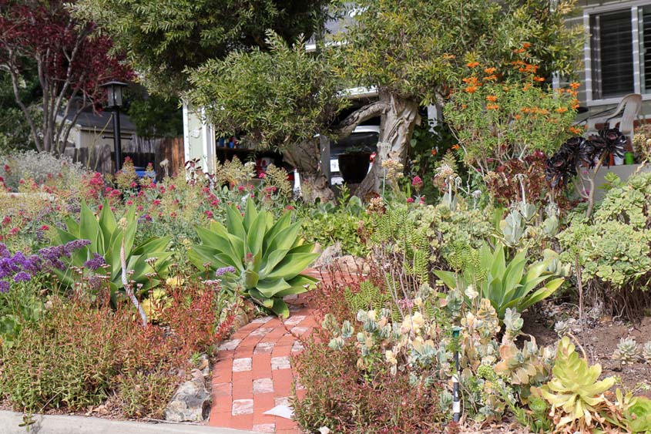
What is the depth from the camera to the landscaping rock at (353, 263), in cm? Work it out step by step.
Edges: (336, 261), (370, 266)
Physical size across the line of sight ≈ 37.1 cm
Apparent size = √((370 - 336)² + (266 - 261)²) = 34 px
Focal length ≈ 680 px
Distance from the camera = focal length × physical size / apparent size = 680 × 37.1 / 34 = 742.0 cm
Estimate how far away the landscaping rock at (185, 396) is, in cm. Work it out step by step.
Edges: (196, 369), (196, 422)
Physical size across the line of sight ≈ 32.3 cm
Apparent size = 422 - 369 = 53 px
Distance from the camera = focal length × physical size / apparent size = 680 × 32.3 / 53 = 414.4 cm
